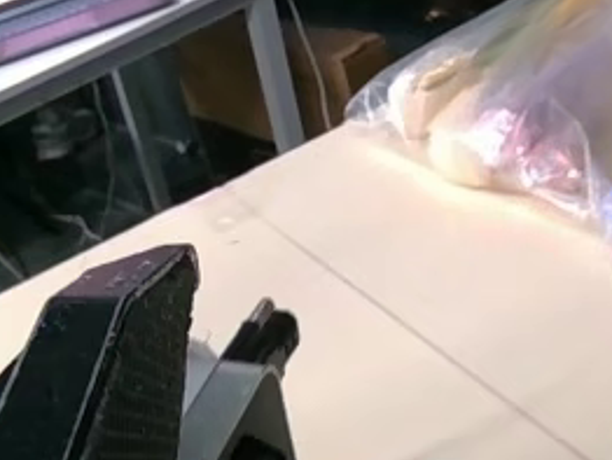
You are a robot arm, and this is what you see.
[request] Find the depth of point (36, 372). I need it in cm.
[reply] 7.2
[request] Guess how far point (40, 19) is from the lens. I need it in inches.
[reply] 60.5
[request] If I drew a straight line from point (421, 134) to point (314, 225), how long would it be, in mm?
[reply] 101
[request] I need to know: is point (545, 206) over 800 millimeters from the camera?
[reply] No.
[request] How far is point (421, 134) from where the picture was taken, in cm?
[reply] 65.9
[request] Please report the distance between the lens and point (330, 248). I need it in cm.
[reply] 62.0
